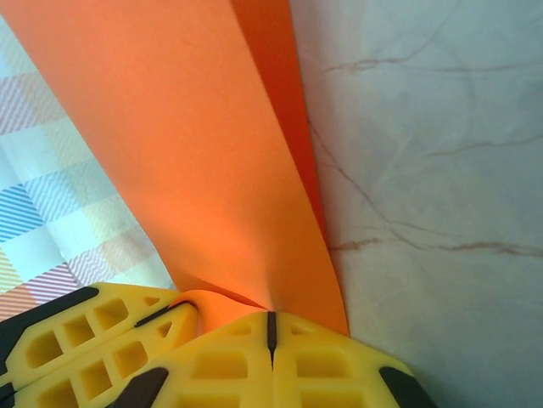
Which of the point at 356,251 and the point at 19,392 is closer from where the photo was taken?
the point at 356,251

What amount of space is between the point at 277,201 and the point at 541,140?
0.133ft

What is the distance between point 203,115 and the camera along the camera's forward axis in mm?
64

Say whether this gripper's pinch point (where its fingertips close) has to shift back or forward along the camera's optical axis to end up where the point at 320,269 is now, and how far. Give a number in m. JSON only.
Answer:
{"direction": "back", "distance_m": 0.024}

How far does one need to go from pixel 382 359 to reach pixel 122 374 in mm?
94

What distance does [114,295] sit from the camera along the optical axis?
0.433ft

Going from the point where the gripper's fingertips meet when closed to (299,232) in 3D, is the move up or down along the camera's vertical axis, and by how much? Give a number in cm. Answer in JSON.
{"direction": "up", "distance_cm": 3.0}

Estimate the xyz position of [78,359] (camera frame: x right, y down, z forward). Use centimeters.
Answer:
(-6.6, 5.4, 11.5)

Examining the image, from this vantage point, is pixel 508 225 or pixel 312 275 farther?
pixel 312 275

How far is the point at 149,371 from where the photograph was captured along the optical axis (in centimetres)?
6.2

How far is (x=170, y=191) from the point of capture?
0.092m

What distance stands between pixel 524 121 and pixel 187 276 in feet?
0.373

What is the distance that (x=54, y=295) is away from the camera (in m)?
0.666

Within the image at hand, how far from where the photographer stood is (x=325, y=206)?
0.202 feet

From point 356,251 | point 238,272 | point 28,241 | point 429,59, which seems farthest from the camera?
point 28,241

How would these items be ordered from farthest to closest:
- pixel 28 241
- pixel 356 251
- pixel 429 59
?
1. pixel 28 241
2. pixel 356 251
3. pixel 429 59

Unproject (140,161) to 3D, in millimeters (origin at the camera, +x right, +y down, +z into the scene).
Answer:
(-36, -12, 93)

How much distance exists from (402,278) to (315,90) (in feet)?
0.112

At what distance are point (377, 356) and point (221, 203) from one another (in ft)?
0.152

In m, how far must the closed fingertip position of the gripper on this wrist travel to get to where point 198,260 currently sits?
0.033

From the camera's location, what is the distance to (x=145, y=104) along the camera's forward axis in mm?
74

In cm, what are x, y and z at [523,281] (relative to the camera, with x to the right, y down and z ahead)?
(3.2, 1.0, 4.2)

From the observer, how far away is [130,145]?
9.1cm

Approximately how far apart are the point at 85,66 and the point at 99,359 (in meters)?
0.096

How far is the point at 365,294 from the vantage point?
65 millimetres

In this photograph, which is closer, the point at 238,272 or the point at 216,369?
the point at 216,369

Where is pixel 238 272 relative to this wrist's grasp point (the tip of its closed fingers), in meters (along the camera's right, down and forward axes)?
(-0.010, -0.016, 0.001)
